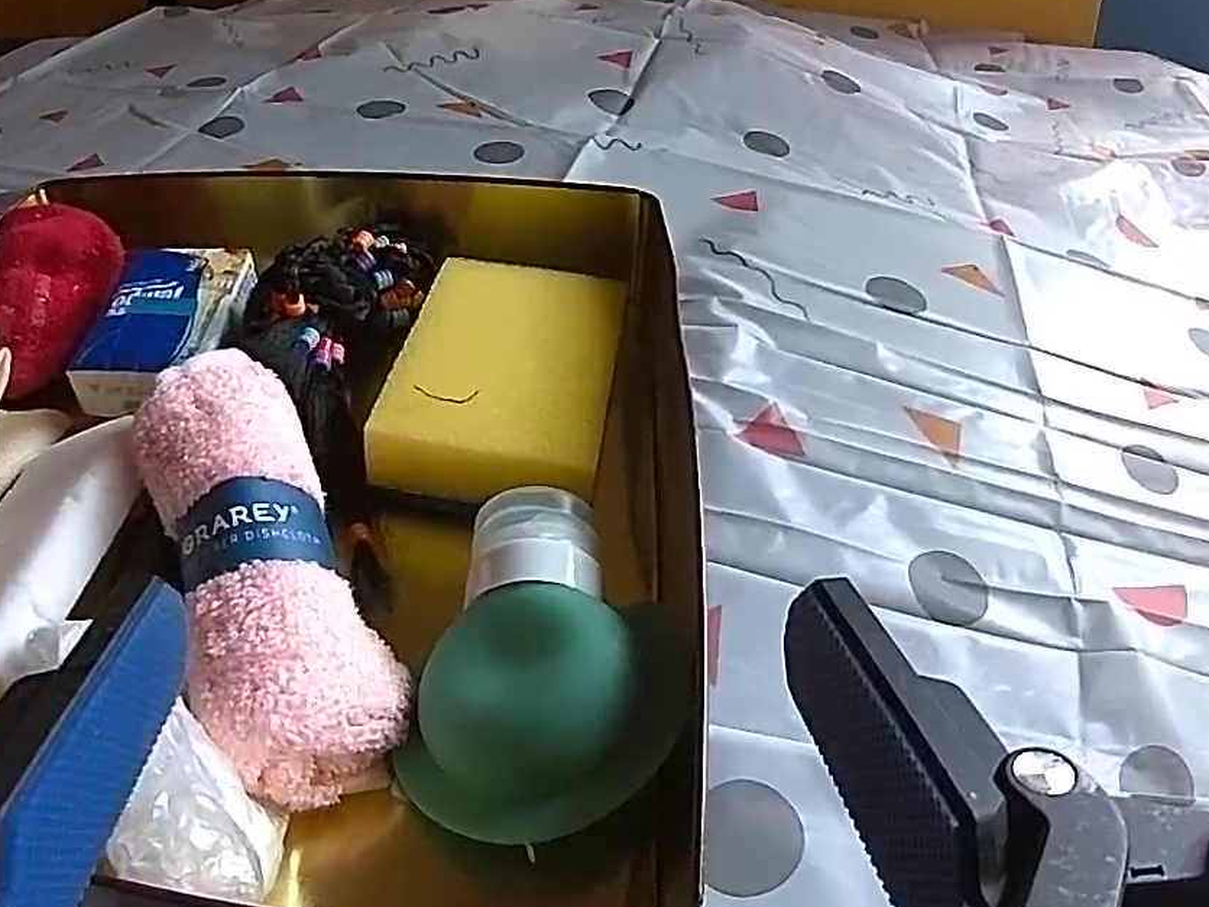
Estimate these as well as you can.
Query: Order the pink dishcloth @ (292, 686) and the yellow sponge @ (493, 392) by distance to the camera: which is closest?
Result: the pink dishcloth
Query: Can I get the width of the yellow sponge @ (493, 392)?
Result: 6.7 centimeters
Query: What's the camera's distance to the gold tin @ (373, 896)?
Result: 17.8 centimeters
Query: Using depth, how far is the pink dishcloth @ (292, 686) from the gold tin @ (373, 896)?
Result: 5.6 centimeters
